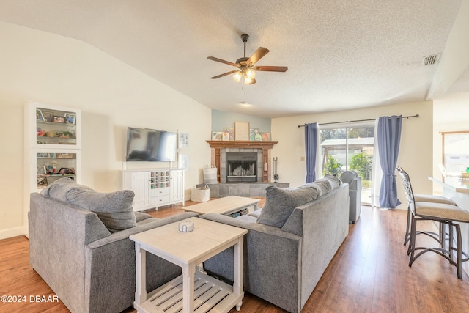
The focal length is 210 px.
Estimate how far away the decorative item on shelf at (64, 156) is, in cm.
323.8
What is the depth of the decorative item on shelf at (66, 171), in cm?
328.7
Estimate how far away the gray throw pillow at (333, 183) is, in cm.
253.0
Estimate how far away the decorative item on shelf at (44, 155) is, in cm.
301.2
